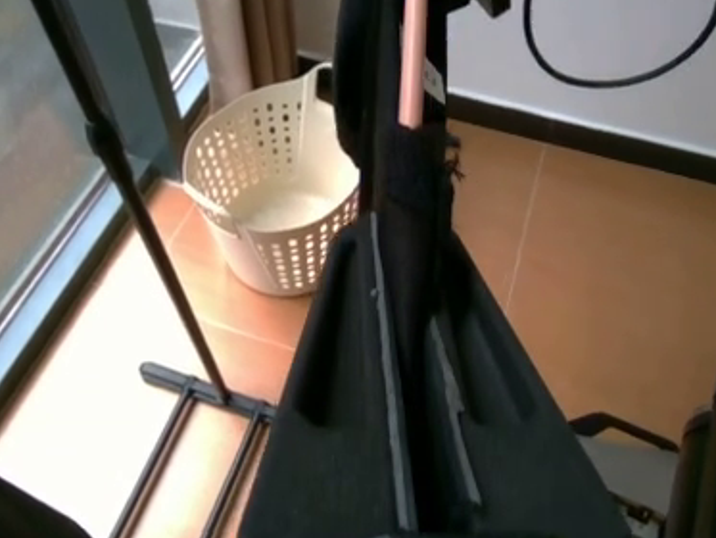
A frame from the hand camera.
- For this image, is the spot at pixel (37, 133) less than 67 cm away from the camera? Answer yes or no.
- no
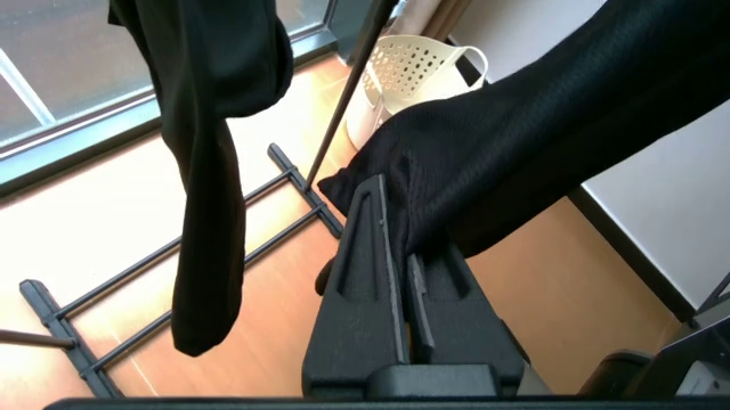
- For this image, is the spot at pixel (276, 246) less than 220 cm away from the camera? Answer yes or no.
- yes
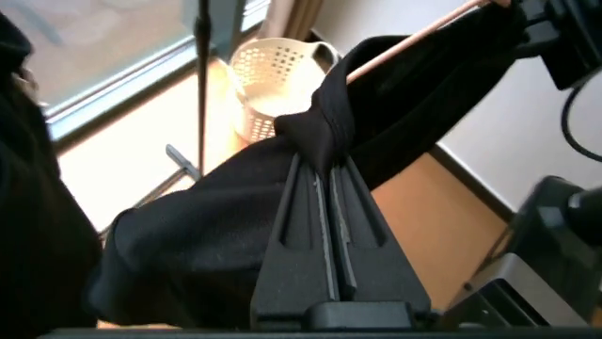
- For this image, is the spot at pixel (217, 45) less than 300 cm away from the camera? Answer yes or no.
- yes
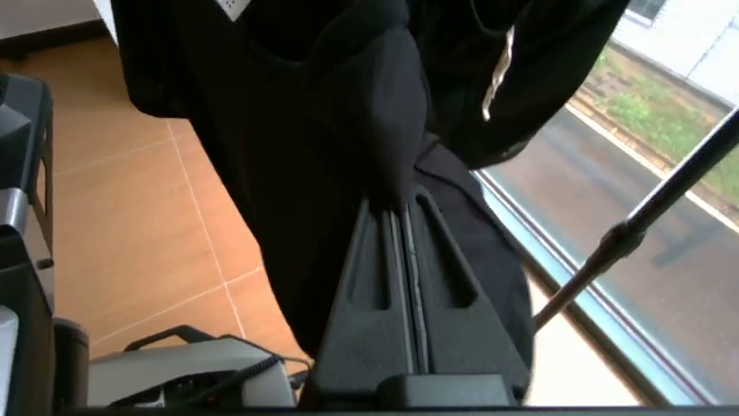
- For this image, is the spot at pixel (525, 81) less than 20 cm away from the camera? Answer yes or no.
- no
